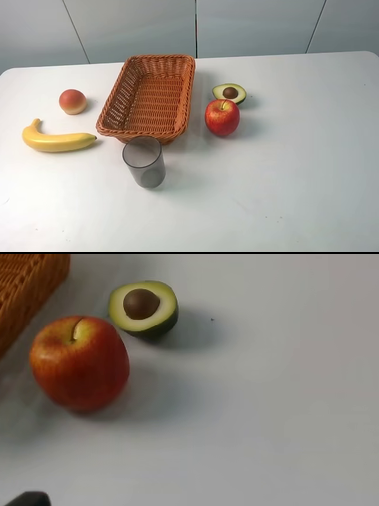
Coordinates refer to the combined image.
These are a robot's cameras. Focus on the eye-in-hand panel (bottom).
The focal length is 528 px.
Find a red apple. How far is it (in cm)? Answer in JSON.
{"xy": [80, 362], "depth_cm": 42.7}
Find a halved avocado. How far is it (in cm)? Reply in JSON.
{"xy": [143, 308], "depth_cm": 49.8}
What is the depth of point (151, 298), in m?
0.50
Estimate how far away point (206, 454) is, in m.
0.44
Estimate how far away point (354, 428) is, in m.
0.45
